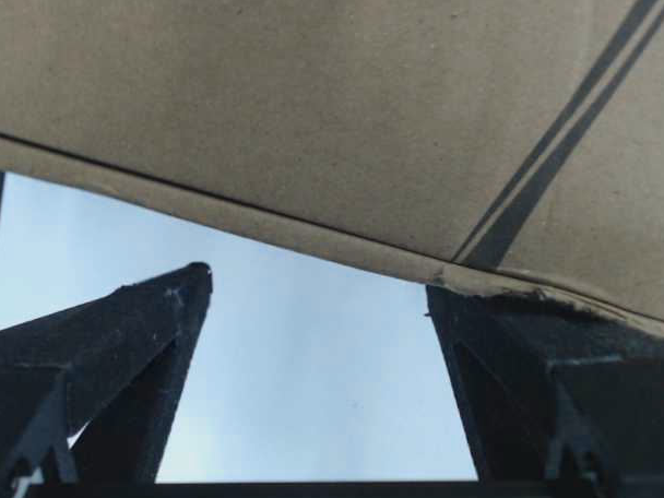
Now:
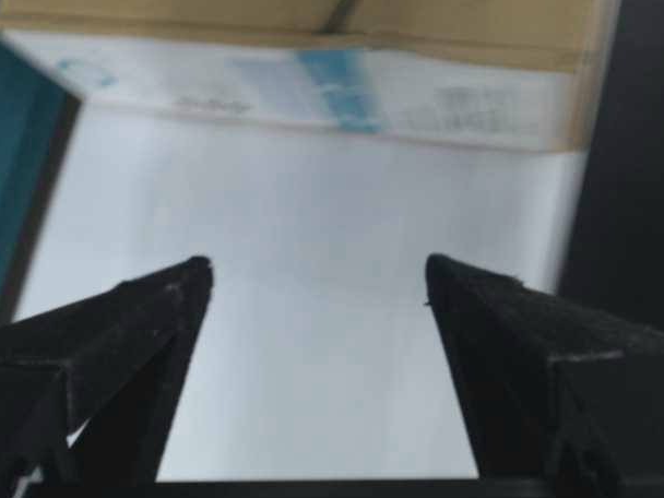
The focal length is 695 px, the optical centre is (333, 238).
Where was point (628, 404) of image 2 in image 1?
on the gripper
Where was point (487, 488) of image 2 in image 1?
on the gripper
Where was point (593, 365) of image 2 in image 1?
on the gripper
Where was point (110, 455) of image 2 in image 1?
on the gripper
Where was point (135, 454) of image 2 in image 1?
on the gripper
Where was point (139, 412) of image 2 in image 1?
on the gripper
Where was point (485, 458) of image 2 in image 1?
on the gripper
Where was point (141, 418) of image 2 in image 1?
on the gripper
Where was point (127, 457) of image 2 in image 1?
on the gripper
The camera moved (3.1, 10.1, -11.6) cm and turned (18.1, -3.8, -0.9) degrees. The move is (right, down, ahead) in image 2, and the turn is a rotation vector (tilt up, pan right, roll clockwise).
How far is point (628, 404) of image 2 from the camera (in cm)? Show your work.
Match in image 1: it moves with the camera, so can't triangulate
Depth by eye ≈ 8.0 cm
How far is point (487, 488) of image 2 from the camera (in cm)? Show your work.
Match in image 1: it moves with the camera, so can't triangulate
Depth by eye ≈ 8.4 cm
